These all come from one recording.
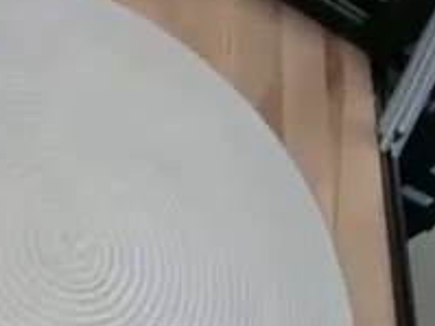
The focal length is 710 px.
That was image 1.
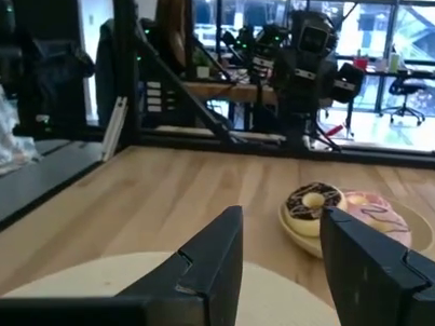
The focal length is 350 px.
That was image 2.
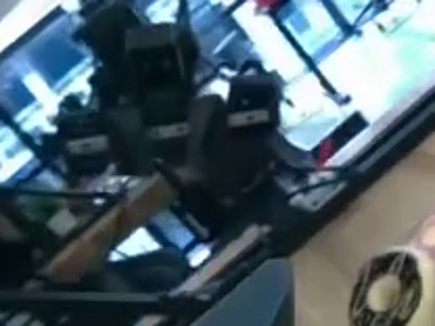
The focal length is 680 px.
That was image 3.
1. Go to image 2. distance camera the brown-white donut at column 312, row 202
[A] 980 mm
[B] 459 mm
B
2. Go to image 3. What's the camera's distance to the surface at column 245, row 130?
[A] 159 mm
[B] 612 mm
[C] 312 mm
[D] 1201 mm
B
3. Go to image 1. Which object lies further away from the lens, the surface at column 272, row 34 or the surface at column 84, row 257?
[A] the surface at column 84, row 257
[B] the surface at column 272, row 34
B
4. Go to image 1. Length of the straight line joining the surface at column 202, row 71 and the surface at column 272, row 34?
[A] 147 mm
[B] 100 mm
B
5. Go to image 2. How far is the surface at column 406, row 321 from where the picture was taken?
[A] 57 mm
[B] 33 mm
A
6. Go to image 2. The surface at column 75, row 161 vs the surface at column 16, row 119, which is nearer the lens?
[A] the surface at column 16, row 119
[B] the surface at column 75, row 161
B
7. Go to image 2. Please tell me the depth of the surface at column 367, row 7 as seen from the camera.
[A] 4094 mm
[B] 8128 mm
A
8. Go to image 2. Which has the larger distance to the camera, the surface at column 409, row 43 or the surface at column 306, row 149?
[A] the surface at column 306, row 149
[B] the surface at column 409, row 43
B
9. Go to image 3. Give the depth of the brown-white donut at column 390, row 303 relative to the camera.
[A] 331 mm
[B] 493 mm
B
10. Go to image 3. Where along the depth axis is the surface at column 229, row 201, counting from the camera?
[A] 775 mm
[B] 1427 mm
A
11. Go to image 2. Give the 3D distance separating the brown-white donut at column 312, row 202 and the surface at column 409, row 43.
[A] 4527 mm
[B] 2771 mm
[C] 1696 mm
A
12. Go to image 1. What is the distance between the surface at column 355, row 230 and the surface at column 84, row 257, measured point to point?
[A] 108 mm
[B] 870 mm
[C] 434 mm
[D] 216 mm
D
